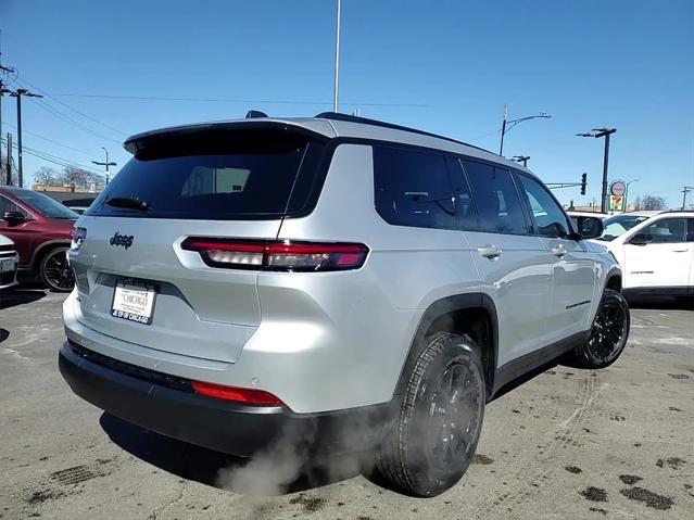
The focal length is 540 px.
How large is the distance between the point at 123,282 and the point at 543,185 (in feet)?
11.0

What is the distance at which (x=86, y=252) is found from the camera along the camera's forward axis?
9.23 feet

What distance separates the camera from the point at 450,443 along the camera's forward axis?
2.80 metres

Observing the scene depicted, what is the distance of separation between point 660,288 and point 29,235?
10.5m

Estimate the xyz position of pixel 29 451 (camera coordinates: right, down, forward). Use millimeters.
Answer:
(-1920, 1157, 3264)

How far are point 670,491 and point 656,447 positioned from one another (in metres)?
0.64

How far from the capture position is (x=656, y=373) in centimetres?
532

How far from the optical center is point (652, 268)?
29.5 ft

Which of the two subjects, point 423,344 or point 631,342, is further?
point 631,342

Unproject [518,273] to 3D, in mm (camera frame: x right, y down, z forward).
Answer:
(1090, 82, 3423)

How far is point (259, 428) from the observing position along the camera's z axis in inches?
82.8

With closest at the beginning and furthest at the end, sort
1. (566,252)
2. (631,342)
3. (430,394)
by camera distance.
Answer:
1. (430,394)
2. (566,252)
3. (631,342)

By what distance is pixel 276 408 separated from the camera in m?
2.12

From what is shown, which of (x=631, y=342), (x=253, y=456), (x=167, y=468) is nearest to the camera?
(x=253, y=456)

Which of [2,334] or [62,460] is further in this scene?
[2,334]

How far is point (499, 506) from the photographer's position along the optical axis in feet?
8.96

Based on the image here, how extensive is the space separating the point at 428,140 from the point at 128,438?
2641 mm

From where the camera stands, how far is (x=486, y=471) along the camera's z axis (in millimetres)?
3113

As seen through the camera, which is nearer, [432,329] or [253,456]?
[253,456]

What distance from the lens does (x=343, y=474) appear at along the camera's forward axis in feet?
8.49

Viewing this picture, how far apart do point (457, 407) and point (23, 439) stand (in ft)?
8.97

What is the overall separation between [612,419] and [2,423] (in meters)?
4.34

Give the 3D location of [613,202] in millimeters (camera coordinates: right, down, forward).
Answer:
(14328, -3103, 29001)
